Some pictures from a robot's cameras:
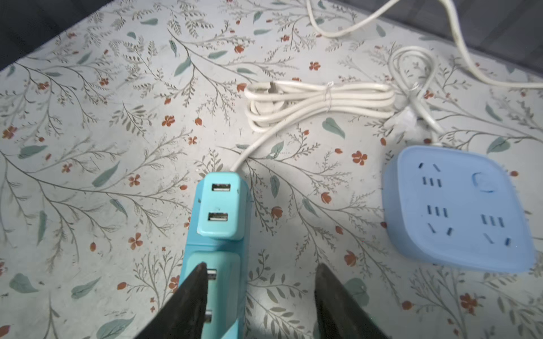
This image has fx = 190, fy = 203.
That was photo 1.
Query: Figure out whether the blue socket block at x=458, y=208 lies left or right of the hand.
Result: right
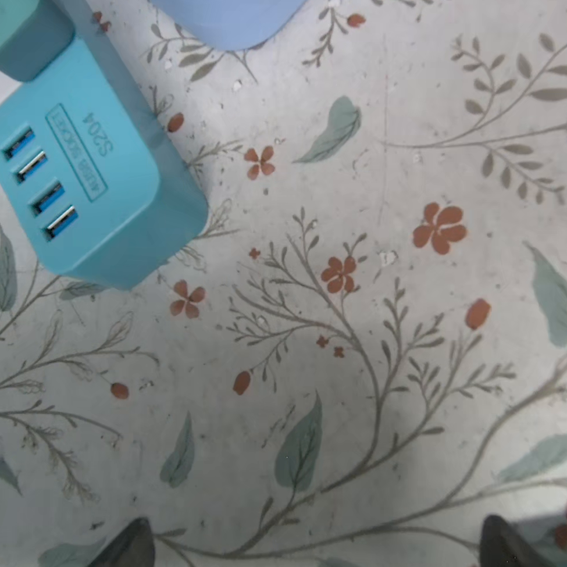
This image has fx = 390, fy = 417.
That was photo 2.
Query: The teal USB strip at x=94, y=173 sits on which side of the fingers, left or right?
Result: left
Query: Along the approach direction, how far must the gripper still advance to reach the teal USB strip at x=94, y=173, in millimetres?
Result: roughly 68 mm
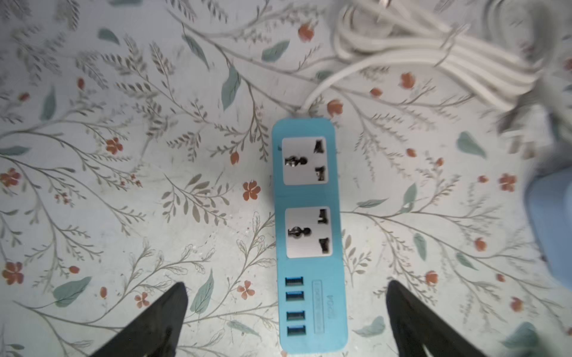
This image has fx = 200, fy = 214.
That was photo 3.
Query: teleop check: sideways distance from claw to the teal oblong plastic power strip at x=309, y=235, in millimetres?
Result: 18 mm to the right
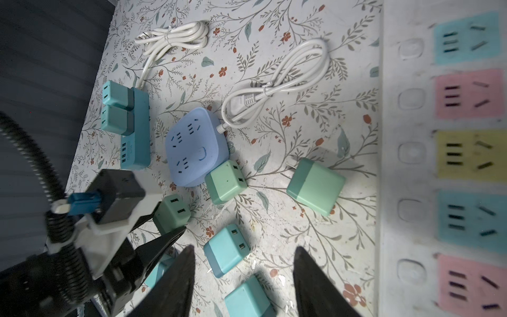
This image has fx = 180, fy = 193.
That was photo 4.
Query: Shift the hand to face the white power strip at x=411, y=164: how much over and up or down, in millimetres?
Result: 134 mm to the right, then 18 mm up
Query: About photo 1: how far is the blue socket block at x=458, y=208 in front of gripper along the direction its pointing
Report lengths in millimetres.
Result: roughly 64 mm
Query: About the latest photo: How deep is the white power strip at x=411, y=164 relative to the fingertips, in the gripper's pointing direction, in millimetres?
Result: roughly 59 mm
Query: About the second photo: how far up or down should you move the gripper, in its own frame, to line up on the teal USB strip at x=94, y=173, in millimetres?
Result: 70 mm up
